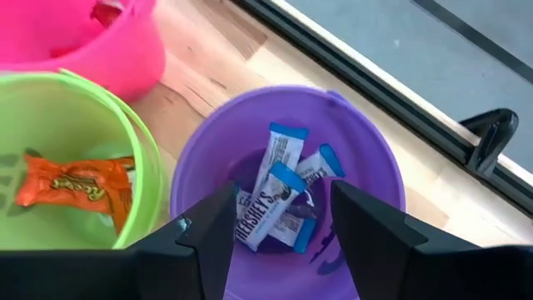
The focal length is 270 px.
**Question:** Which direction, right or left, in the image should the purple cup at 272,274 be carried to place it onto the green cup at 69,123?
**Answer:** left

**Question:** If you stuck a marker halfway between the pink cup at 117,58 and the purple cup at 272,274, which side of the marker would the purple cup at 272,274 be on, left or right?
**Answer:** right

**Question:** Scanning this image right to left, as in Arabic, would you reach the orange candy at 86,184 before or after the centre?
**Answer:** after

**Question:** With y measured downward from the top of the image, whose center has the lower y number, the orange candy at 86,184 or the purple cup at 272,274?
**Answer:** the orange candy

